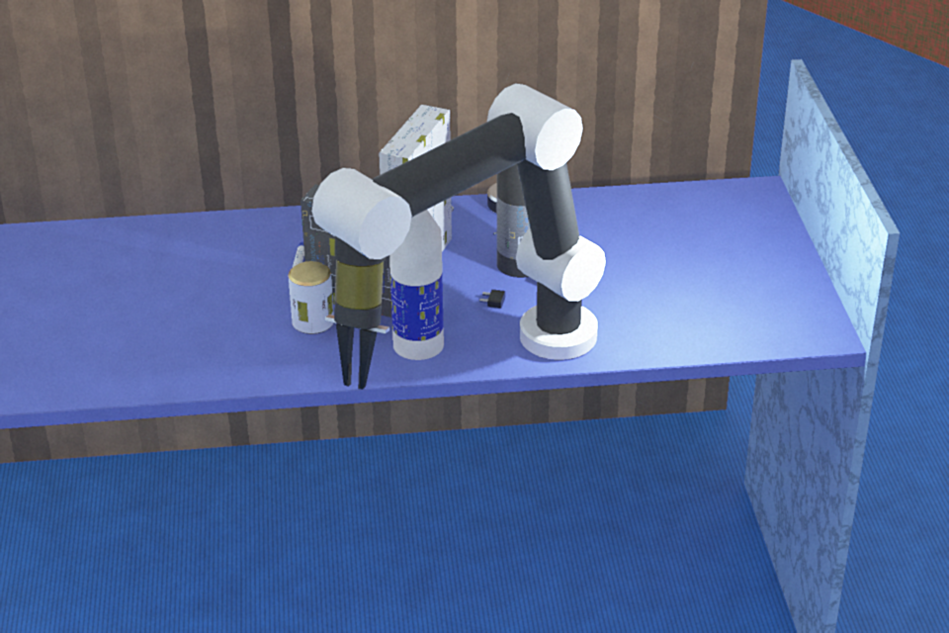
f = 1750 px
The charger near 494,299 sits three hundred twelve centimetres from the camera.
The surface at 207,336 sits three hundred seven centimetres from the camera.
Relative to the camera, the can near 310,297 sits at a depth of three hundred two centimetres.
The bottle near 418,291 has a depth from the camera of two hundred ninety-two centimetres.
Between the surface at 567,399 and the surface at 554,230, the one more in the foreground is the surface at 554,230.
